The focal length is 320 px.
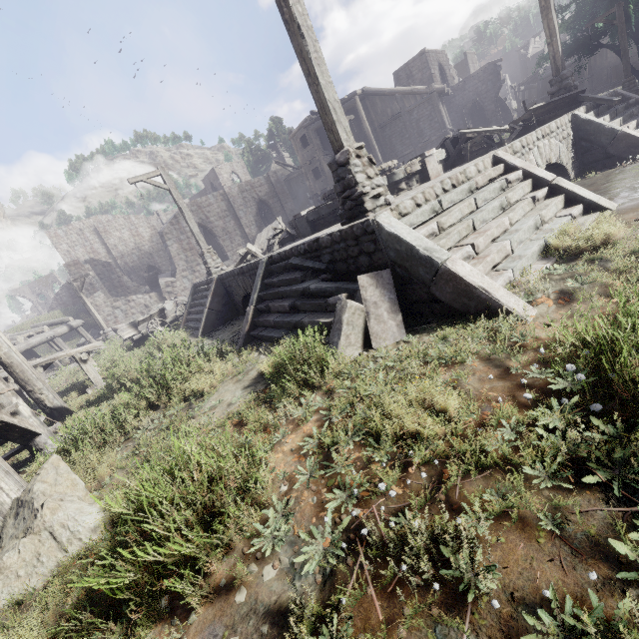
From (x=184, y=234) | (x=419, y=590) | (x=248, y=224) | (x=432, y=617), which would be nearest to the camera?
(x=432, y=617)

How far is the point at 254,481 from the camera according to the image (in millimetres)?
2963

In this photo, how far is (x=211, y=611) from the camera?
6.82 ft

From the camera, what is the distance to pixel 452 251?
15.3 ft

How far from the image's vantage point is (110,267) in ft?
109

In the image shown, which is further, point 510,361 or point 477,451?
point 510,361

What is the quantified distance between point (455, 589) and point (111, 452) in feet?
16.2

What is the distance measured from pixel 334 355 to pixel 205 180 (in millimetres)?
61714

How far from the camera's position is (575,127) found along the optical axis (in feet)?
27.8

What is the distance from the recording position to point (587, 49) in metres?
24.0

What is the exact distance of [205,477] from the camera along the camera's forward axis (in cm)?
304

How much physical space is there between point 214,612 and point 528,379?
9.78 ft

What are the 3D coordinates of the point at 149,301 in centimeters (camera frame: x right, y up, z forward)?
(-1411, 153, 2648)

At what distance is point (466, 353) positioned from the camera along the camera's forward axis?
3512 mm

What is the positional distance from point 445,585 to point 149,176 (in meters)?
15.1

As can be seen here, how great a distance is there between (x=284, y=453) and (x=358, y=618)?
166 centimetres

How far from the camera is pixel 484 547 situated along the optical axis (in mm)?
1753

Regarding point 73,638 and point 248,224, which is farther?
point 248,224

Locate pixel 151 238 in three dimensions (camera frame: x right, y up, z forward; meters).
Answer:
(-23.28, 11.26, 44.22)

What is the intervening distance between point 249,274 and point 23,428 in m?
5.69

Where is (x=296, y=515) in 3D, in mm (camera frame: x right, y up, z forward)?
(-183, -1527, 2486)

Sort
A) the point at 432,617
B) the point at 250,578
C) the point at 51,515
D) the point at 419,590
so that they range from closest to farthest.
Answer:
the point at 432,617, the point at 419,590, the point at 250,578, the point at 51,515

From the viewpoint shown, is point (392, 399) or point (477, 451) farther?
point (392, 399)
